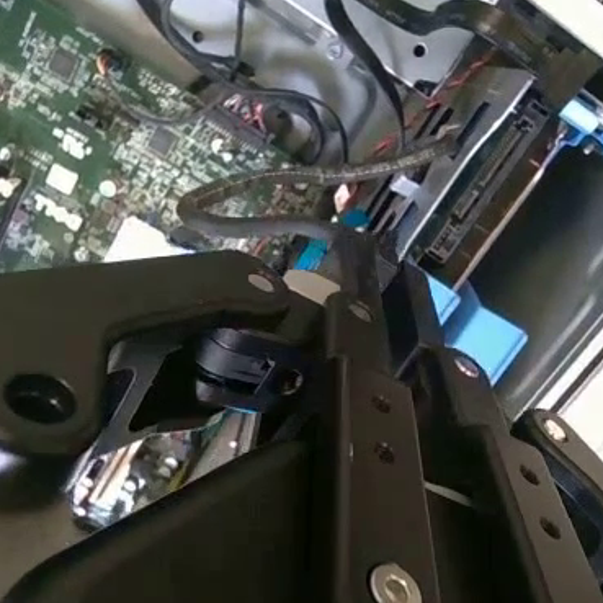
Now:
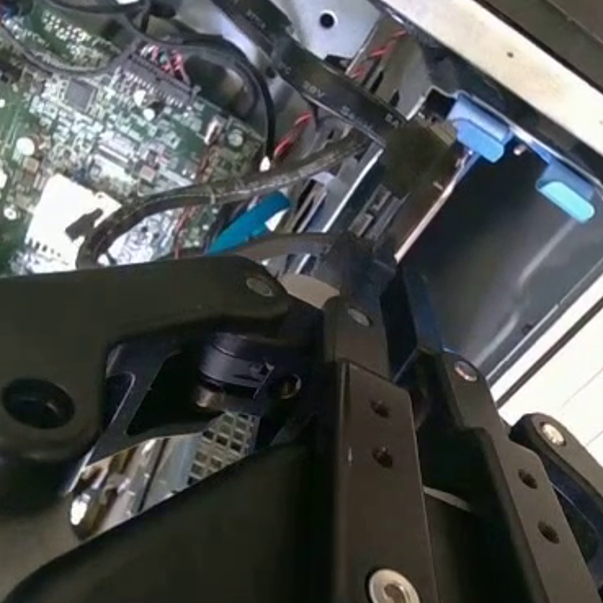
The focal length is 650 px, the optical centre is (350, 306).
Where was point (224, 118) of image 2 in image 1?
[292, 164]
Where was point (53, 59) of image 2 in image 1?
[143, 110]
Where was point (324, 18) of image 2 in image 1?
[417, 49]
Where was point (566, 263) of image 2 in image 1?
out of view
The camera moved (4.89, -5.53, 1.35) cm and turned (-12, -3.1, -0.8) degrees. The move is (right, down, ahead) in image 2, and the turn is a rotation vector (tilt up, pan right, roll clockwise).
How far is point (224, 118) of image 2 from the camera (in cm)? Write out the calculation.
Match in image 1: (292, 164)
Lens distortion: small
Without the rotation = (292, 164) rotated by (12, 3.1, 0.8) degrees = (328, 12)
Disparity in y = 12 - 118 = -106 px
Pixels from centre = 12 - 306 = -294 px
Depth = (focal length × move down - pixels from centre × move ahead) / disparity = (650 × (-5.53) - (-294) × 1.35) / (-106) = (-3594.5 - (-396.9)) / (-106) = -3197.6 / (-106) = 30.2 cm
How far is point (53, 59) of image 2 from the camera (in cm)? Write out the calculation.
Match in image 1: (143, 110)
Lens distortion: small
Without the rotation = (143, 110) rotated by (12, 3.1, 0.8) degrees = (168, -49)
Disparity in x = 168 - 53 = 115 px
Pixels from centre = 168 - 350 = -182 px
Depth = (focal length × move right - pixels from centre × move ahead) / disparity = (650 × 4.89 - (-182) × 1.35) / 115 = (3178.5 - (-245.7)) / 115 = 3424.2 / 115 = 29.8 cm
